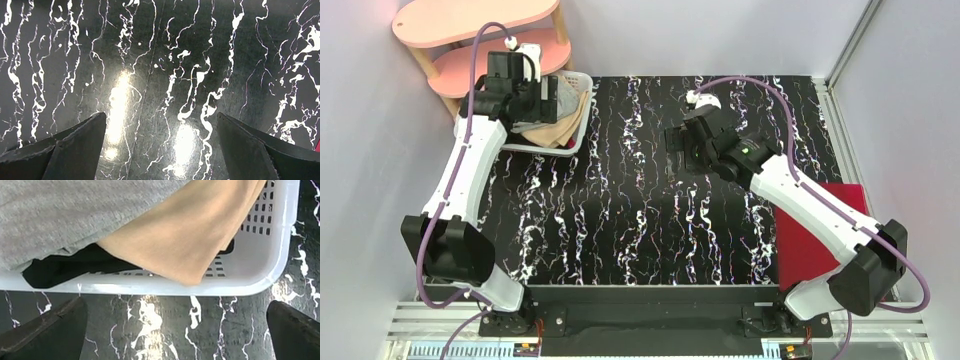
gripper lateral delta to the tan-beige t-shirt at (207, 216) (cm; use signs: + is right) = 2.2
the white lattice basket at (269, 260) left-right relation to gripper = right
